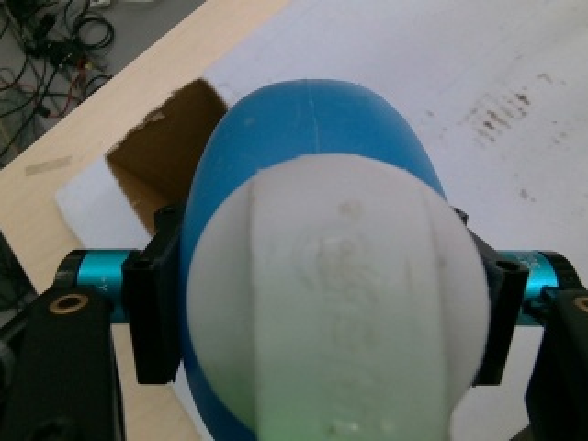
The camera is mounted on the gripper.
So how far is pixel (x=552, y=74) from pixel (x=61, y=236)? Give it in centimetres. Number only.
58.7
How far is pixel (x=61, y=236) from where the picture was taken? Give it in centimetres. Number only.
47.4
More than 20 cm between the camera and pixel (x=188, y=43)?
Yes.
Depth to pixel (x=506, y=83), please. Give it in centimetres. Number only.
43.9
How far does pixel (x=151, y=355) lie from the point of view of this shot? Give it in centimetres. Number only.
8.1
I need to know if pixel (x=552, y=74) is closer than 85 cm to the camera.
Yes.
